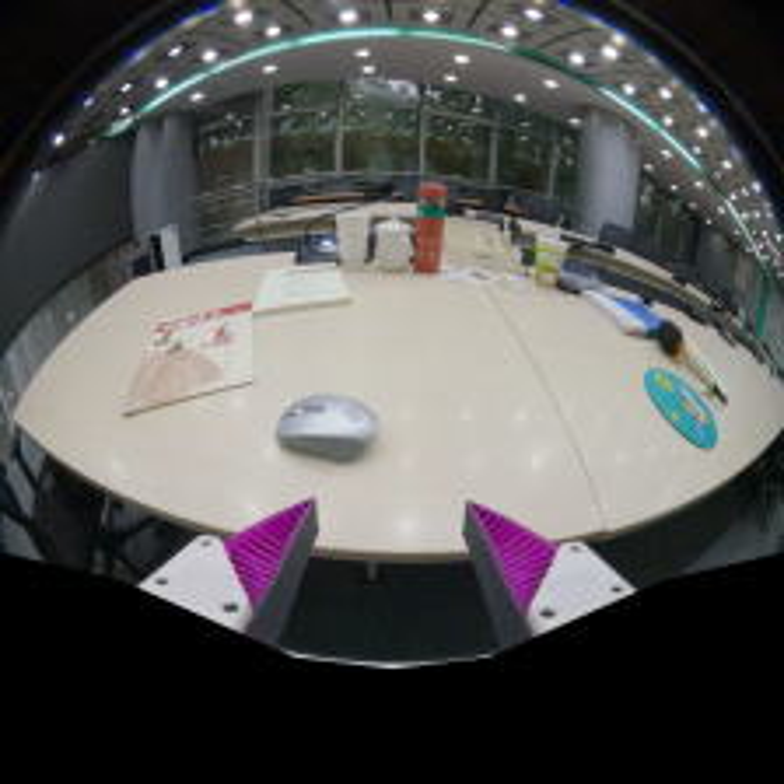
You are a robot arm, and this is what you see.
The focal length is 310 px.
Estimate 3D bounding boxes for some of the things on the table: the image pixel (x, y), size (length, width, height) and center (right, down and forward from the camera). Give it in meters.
silver computer mouse: [334, 428], [0.093, 0.053, 0.034], [-0.062, 0.036, 0.285] m

